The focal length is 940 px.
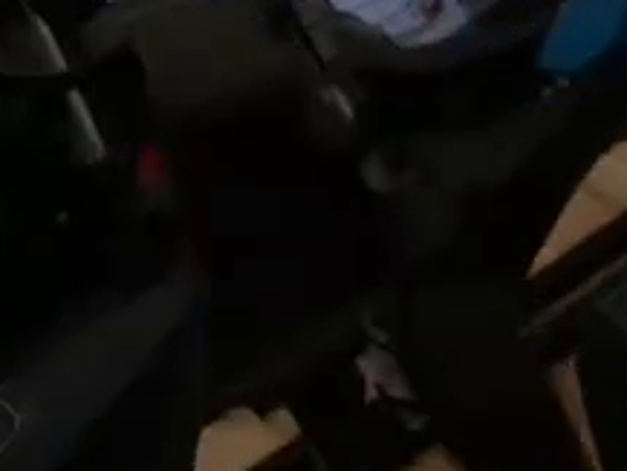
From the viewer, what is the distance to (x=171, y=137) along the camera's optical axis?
0.21m

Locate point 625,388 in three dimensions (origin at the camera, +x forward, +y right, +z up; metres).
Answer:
(0.096, 0.031, -0.015)

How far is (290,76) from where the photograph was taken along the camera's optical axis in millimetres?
217

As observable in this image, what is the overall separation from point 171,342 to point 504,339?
0.427 feet

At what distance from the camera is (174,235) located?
235 mm

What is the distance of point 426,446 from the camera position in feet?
2.11

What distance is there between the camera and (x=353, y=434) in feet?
2.11

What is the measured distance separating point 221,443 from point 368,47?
54.5cm

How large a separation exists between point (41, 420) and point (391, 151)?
0.641ft

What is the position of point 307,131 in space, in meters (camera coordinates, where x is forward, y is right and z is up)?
(0.228, -0.001, 0.025)

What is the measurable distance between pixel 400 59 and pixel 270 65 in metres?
0.07

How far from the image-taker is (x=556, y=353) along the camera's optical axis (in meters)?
0.65

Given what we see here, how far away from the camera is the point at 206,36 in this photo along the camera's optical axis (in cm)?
21.6

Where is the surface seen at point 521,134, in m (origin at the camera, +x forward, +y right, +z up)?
(0.248, 0.055, 0.027)

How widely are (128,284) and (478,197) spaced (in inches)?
3.71

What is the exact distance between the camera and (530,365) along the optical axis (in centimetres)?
20.7

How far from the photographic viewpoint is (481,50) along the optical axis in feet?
0.89
